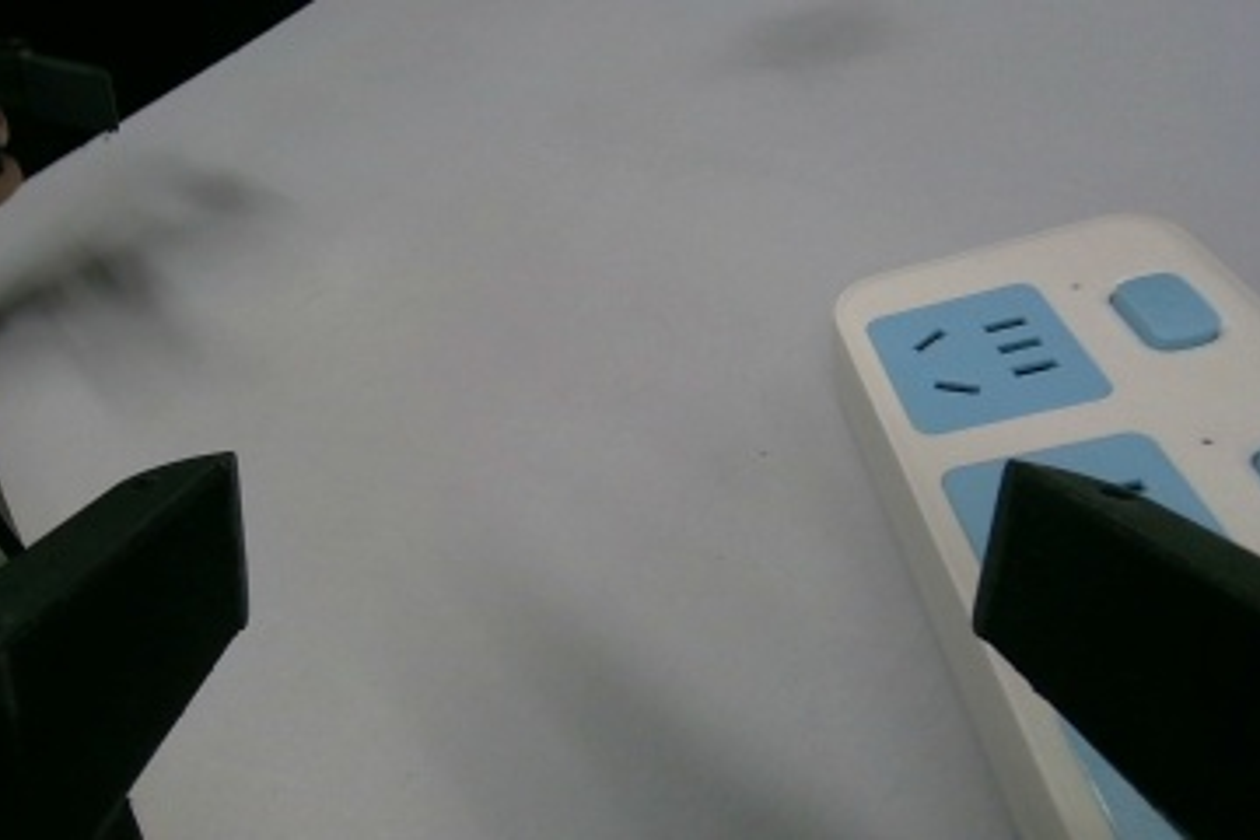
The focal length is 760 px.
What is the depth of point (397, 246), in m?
0.305
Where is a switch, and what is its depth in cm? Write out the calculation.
Pixel: (1167, 309)
Edges: (1135, 281), (1199, 345)
Size in the image = sqrt((1199 - 1135)**2 + (345 - 281)**2) = 91 px
Real size ~ 1.7 cm
Depth = focal length * real size / size in the image = 760 * 1.7 / 91 = 14.2 cm
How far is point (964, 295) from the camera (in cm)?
16.1
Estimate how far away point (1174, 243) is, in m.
0.152
